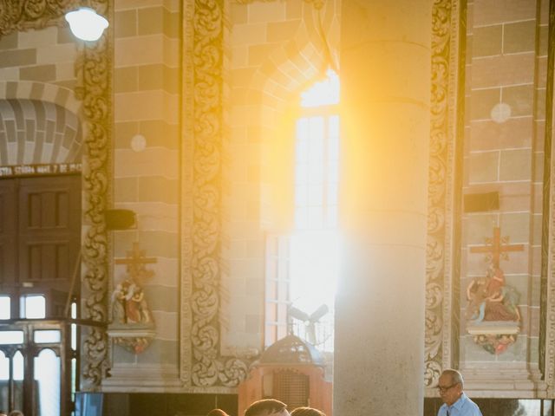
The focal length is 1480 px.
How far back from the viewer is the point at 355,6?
6911 millimetres

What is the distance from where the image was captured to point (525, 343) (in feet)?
48.0

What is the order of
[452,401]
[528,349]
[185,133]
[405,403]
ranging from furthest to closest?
1. [185,133]
2. [528,349]
3. [452,401]
4. [405,403]

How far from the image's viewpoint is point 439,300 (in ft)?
50.4

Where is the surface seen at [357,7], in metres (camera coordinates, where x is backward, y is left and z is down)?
(-6.90, -0.37, -0.94)

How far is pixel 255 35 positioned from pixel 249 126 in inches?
43.0

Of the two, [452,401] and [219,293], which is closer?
[452,401]

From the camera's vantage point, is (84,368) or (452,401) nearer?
(452,401)

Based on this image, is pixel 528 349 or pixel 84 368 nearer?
pixel 528 349

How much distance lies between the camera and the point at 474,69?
15.4 m

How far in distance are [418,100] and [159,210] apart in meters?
10.5

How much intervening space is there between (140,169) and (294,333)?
268cm

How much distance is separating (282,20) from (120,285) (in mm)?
3635

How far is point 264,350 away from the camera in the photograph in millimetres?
16796

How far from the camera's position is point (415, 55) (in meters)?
6.85

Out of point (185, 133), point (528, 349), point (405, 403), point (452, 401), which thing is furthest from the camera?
point (185, 133)

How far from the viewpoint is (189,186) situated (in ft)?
56.7

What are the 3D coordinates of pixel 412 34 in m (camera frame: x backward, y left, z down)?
(-6.83, -0.62, -0.80)

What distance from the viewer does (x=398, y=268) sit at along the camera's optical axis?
6.77m

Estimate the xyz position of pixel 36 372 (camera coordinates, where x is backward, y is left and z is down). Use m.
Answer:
(-16.99, 2.77, 1.89)

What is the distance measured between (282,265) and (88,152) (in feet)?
8.90

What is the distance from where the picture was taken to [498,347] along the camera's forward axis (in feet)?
48.2

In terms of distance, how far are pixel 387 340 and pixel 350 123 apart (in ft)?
3.39
